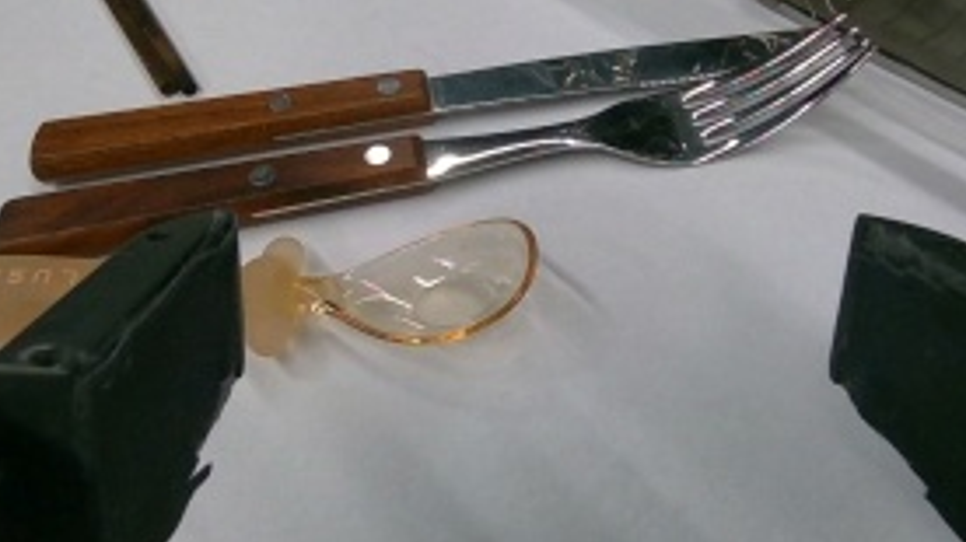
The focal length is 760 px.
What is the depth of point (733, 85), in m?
0.185
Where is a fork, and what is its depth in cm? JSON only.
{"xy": [691, 127], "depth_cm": 17.9}
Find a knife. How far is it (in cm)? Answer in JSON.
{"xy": [208, 131], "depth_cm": 18.1}
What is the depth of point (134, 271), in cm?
7.8
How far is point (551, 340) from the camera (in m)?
0.151
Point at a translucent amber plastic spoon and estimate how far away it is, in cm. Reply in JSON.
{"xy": [428, 291], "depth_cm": 15.7}
